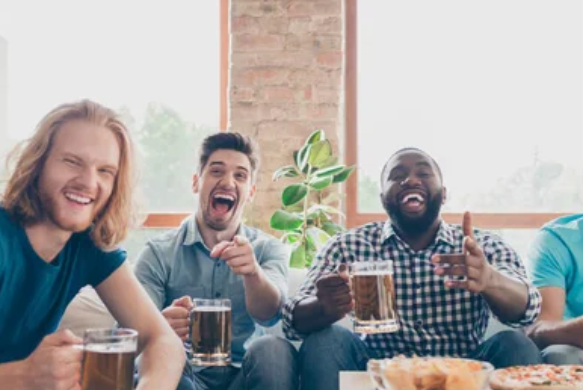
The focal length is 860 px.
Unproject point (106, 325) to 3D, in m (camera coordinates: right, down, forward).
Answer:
(-0.56, 0.40, 2.64)

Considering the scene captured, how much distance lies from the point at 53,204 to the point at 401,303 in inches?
45.1

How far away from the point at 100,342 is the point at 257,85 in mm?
2648

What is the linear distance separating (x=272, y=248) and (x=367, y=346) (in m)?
0.50

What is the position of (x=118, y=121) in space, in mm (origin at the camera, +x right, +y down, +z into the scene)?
(-380, -161, 1918)

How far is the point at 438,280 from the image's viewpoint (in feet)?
8.32

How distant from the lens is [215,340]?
2.07 m

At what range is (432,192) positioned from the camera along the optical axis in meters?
2.57

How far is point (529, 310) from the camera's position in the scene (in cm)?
237

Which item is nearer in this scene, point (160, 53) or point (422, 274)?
point (422, 274)

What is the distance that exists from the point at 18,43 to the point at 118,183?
9.23ft

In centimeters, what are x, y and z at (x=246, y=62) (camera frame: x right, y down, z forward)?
(-20, -60, 397)

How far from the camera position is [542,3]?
13.8ft

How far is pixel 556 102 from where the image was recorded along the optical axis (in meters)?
4.16

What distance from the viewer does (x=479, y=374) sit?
144 cm

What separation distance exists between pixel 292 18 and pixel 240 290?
67.5 inches

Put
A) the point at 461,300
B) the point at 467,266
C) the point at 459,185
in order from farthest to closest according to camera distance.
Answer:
the point at 459,185
the point at 461,300
the point at 467,266

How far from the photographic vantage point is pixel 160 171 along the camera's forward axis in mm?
4328

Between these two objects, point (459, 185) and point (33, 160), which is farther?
point (459, 185)

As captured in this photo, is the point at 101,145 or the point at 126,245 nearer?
the point at 101,145

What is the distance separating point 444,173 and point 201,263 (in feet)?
5.87

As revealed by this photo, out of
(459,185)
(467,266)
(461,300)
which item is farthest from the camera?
(459,185)

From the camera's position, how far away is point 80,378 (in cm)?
147
